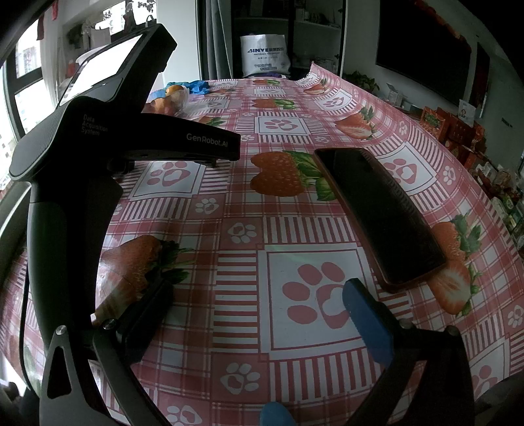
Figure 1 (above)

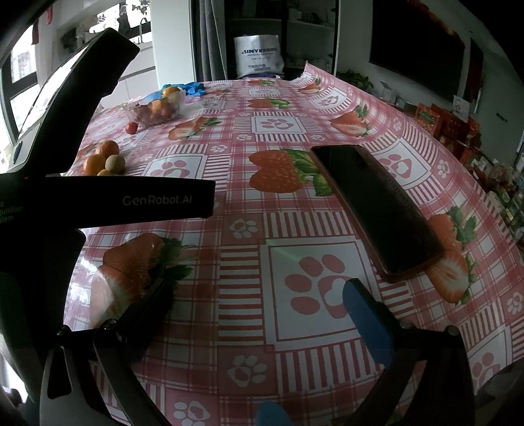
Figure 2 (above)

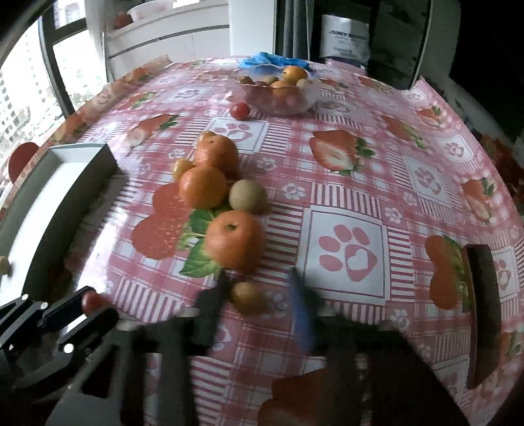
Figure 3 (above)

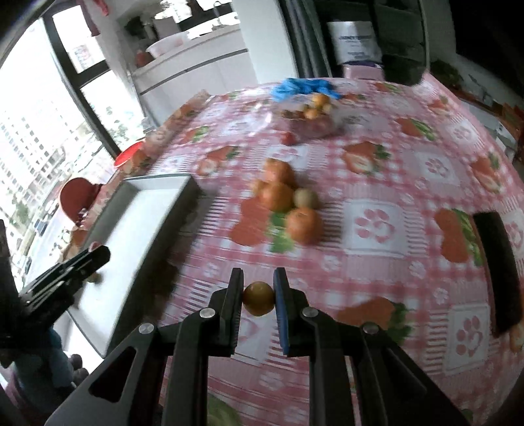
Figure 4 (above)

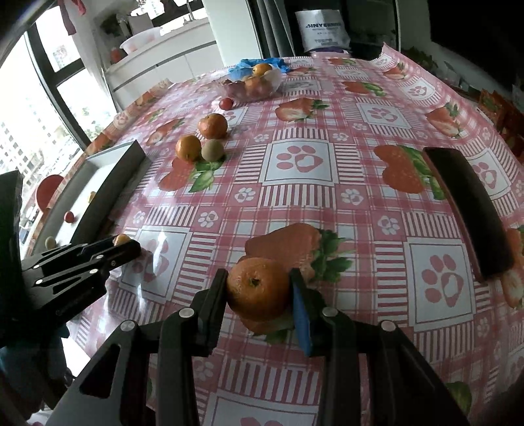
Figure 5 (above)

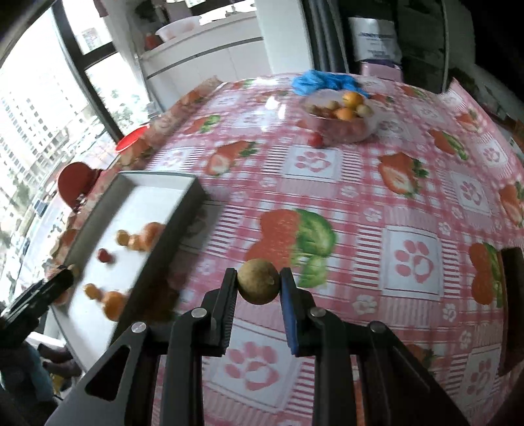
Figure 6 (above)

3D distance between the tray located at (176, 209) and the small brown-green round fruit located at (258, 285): 14.8 cm
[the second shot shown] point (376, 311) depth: 7.3 cm
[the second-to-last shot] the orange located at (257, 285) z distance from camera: 9.9 cm
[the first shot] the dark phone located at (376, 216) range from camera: 13.8 cm
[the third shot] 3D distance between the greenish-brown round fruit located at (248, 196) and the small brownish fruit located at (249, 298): 6.8 cm
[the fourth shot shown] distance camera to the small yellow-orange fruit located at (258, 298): 10.1 cm
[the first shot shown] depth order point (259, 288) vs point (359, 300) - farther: point (259, 288)
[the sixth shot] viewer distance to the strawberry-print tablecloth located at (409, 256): 15.2 cm
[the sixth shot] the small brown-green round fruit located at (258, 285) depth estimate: 10.1 cm
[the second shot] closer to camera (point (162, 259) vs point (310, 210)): point (162, 259)
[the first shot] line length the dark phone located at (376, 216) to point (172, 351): 16.8 cm
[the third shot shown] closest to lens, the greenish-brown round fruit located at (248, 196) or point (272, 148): the greenish-brown round fruit located at (248, 196)
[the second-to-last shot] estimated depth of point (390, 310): 10.4 cm
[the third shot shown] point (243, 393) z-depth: 8.9 cm
